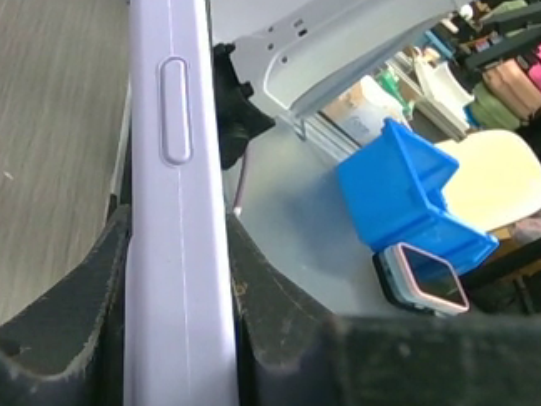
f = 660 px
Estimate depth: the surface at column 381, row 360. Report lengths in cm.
Around 4cm.
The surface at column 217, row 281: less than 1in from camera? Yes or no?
No
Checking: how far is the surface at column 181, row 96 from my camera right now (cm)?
9cm, roughly.
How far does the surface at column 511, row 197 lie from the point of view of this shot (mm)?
Its depth is about 2200mm.
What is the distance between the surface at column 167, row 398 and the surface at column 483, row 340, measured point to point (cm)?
Somewhere around 4cm.
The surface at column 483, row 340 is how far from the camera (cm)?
Estimated at 4cm.
